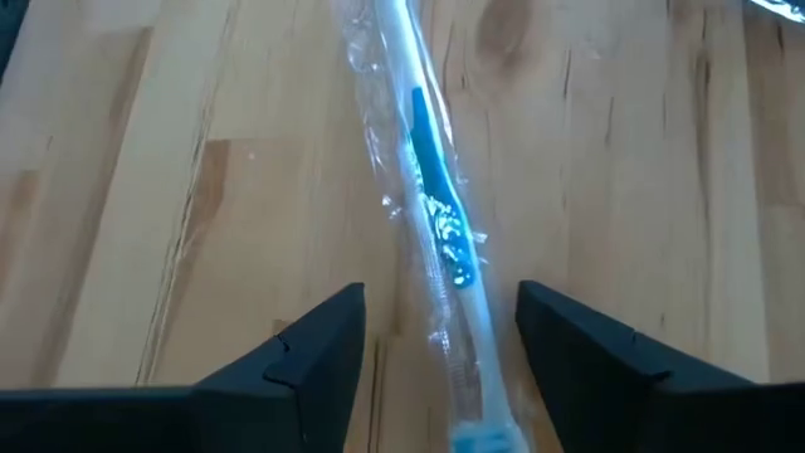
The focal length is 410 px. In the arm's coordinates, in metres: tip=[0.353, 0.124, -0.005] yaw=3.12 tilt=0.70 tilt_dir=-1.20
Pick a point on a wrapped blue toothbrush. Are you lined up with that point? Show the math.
Wrapped blue toothbrush: pixel (434, 227)
Where the gripper would land if it went straight down: (450, 296)
Offset right in the image: about -0.003 m
Offset up in the image: about 0.020 m
Image right, in the arm's axes = (cos(yaw), sin(yaw)) = (cos(3.12), sin(3.12)) = (-1.000, 0.022)
Image up, in the arm's axes = (-sin(yaw), cos(yaw)) = (-0.022, -1.000)
Move = offset right * image right + offset up * image up = -0.003 * (-1.000, 0.022) + 0.020 * (-0.022, -1.000) = (0.003, -0.020) m
Target = tip + move = (0.353, 0.124) + (0.003, -0.020) = (0.356, 0.104) m
Distance to move = sqrt(0.003^2 + (-0.020)^2) = 0.02022 m
Lined up (within 0.02 m)? 0.02022 >= 0.02, so no
